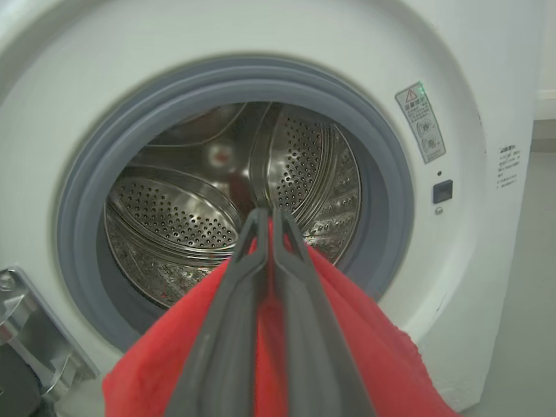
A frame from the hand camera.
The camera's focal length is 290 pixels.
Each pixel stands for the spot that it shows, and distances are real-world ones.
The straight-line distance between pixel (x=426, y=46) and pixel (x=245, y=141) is 0.441 m.
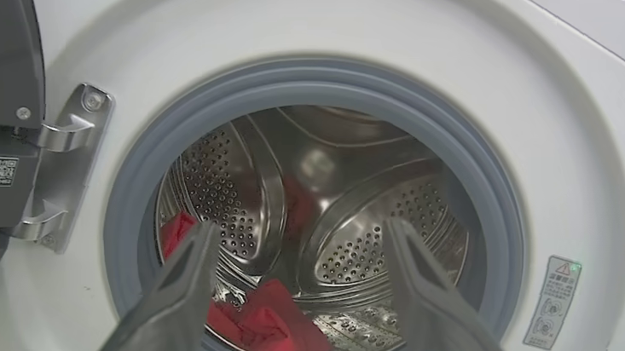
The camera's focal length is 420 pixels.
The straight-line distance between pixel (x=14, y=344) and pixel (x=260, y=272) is 0.459 m.
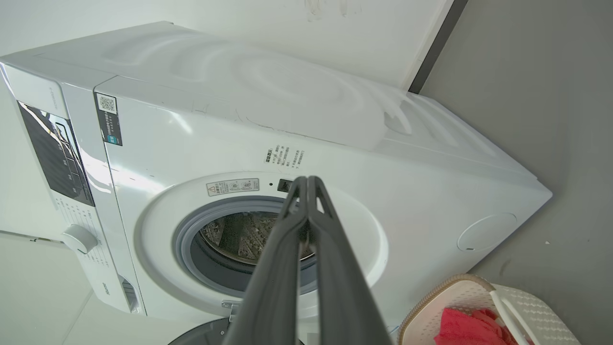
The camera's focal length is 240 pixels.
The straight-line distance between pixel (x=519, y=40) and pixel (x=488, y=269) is 0.528 m.
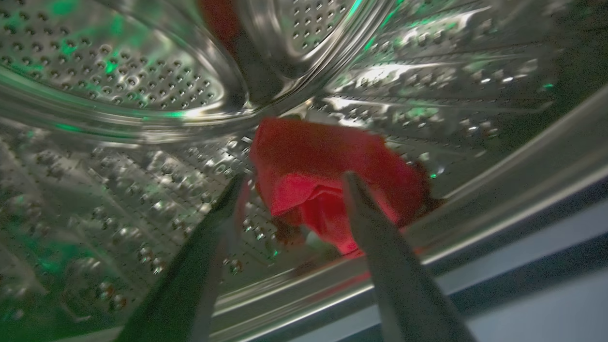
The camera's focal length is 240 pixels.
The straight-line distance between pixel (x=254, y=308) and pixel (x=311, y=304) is 0.038 m.
